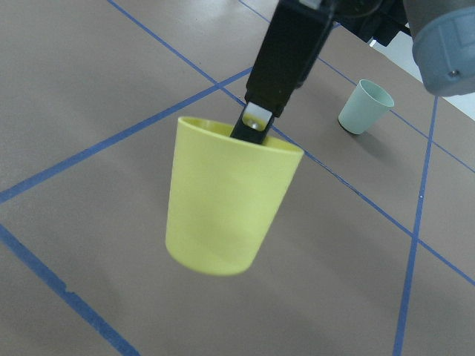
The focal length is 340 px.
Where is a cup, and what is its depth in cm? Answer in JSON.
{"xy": [230, 182], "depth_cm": 19.8}
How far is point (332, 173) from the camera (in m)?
0.56
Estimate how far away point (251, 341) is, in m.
0.32
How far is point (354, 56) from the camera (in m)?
1.00
